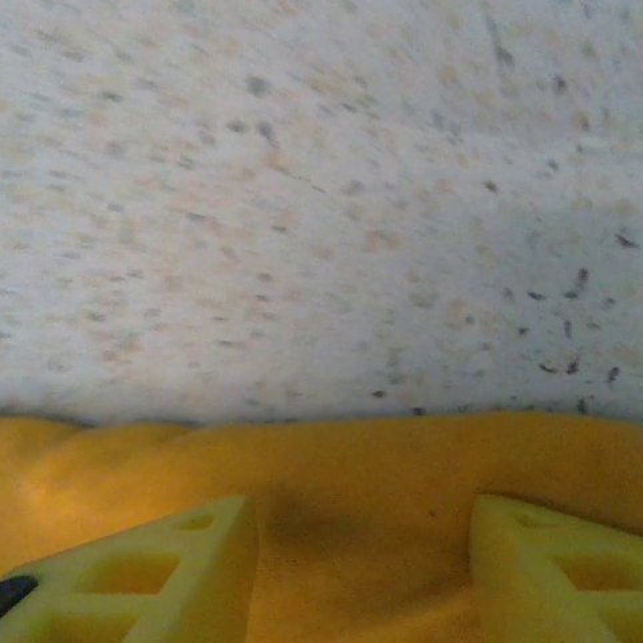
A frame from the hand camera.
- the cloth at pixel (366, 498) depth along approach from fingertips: 6 millimeters
